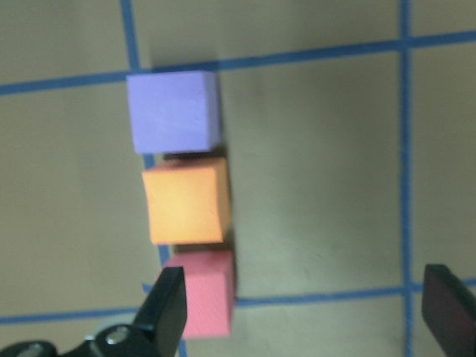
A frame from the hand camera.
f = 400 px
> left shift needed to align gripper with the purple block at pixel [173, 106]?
Yes.
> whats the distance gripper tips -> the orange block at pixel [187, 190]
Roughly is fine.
About 7 inches from the orange block at pixel [187, 190].
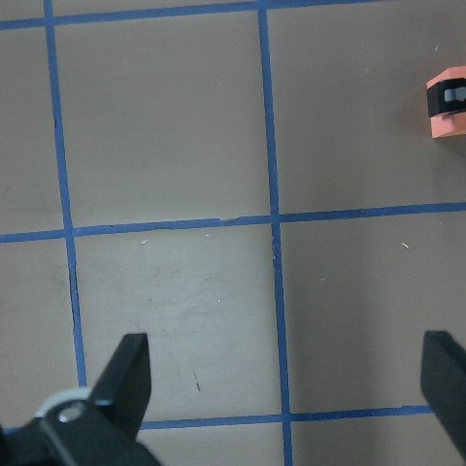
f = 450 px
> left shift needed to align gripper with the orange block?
No.
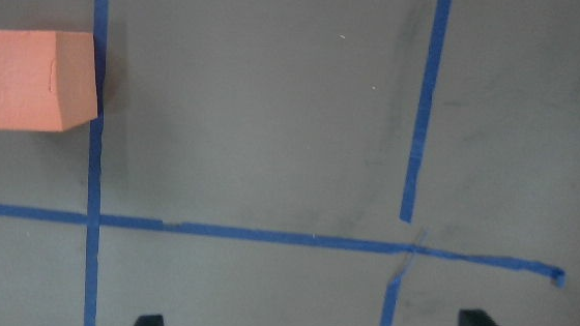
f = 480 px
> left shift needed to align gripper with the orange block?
Yes.
